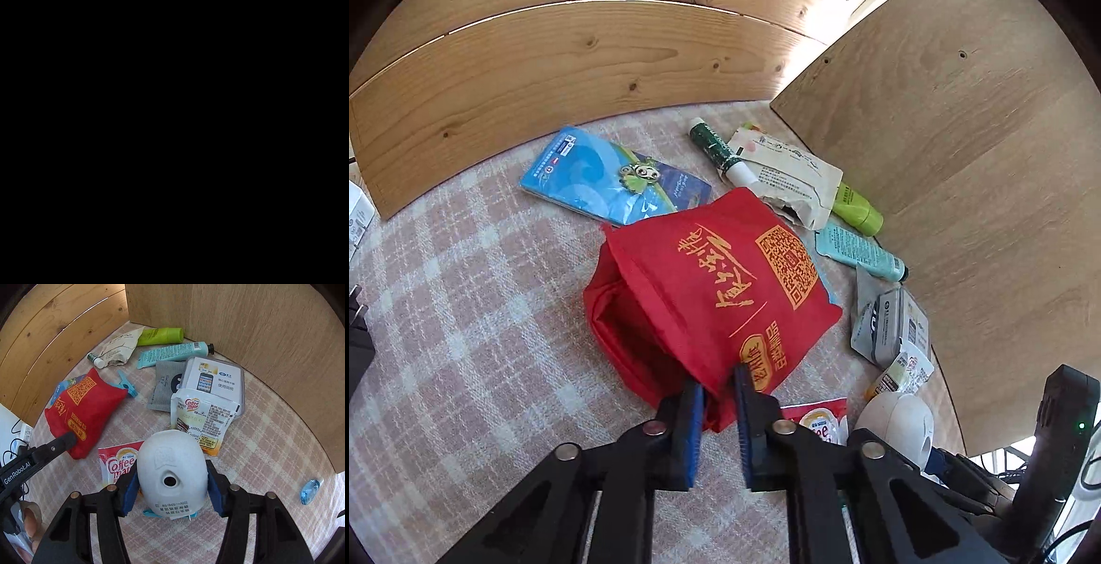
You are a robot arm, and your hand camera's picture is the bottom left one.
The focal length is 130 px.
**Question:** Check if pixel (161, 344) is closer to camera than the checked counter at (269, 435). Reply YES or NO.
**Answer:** NO

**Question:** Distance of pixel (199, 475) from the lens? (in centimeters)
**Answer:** 8.7 cm

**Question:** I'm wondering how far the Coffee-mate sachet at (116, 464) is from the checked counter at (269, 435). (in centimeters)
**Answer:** 17.0 cm

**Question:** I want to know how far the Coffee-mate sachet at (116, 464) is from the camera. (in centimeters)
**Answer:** 12.9 cm

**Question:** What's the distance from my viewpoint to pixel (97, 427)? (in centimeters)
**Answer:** 12.6 cm

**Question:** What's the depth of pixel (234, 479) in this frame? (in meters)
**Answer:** 0.112 m

